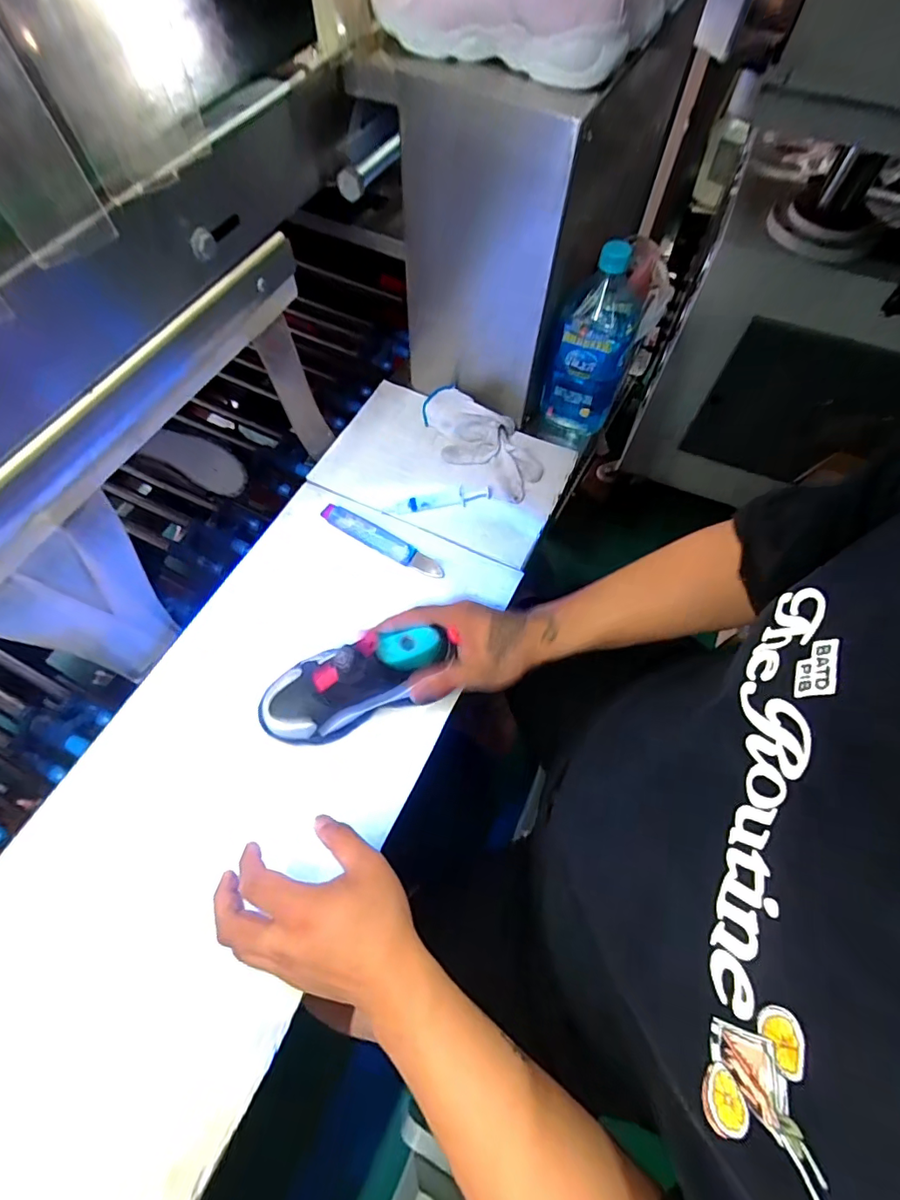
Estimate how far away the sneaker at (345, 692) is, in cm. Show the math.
Opposite edges: (262, 727), (449, 637)
Actual size parallel to the image plane: about 19.0 cm
Size in pixels = sqrt((449 - 262)^2 + (727 - 637)^2) = 208 px
Focal length: about 500 px
Depth = focal length * actual size / size in pixels = 500 * 19.0 / 208 = 45.7 cm
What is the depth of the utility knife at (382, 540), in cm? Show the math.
Opposite edges: (322, 510), (443, 574)
Actual size parallel to the image plane: about 16.0 cm
Size in pixels = sqrt((443 - 322)^2 + (574 - 510)^2) = 137 px
Depth = focal length * actual size / size in pixels = 500 * 16.0 / 137 = 58.4 cm
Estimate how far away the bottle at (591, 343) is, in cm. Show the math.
Opposite edges: (626, 240), (564, 443)
Actual size parallel to the image plane: about 25.6 cm
Size in pixels = sqrt((626 - 564)^2 + (443 - 240)^2) = 212 px
Depth = focal length * actual size / size in pixels = 500 * 25.6 / 212 = 60.4 cm
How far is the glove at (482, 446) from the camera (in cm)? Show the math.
Opposite edges: (422, 404), (539, 481)
Actual size parallel to the image plane: about 17.7 cm
Size in pixels = sqrt((539 - 422)^2 + (481 - 404)^2) = 140 px
Depth = focal length * actual size / size in pixels = 500 * 17.7 / 140 = 63.2 cm
